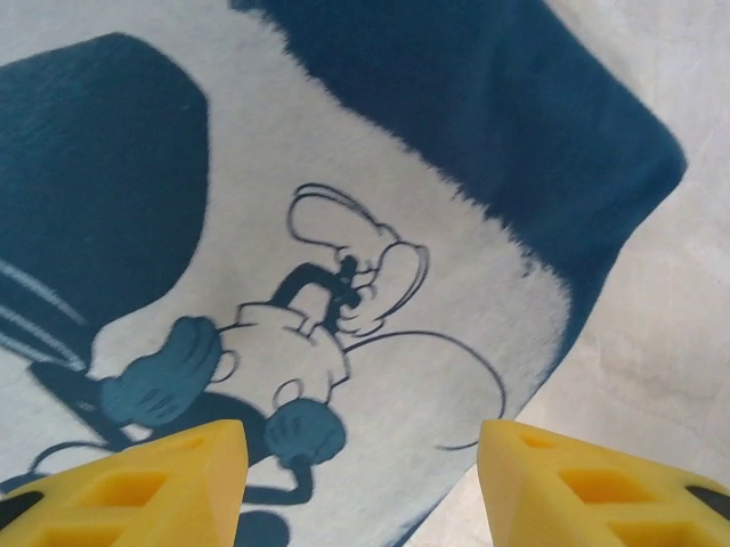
**What is the depth value of the surface at (646, 96), in centimetres?**
18.2

**From this vantage point, how far off is the surface at (551, 520), in centimetres?**
6.1

**For this image, determine the depth of the surface at (366, 476). Answer in centimetres.**
16.1

**Along the viewing direction, how far away is the surface at (41, 299), in centimetres?**
12.7

